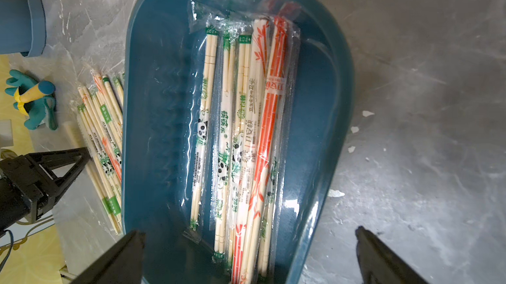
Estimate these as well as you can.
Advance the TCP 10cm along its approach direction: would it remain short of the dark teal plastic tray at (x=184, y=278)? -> nope
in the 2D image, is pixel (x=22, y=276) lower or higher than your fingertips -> lower
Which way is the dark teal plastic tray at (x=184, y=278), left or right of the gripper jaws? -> left
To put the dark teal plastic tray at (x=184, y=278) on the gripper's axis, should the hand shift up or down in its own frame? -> down
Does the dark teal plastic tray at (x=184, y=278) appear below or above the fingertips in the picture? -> below
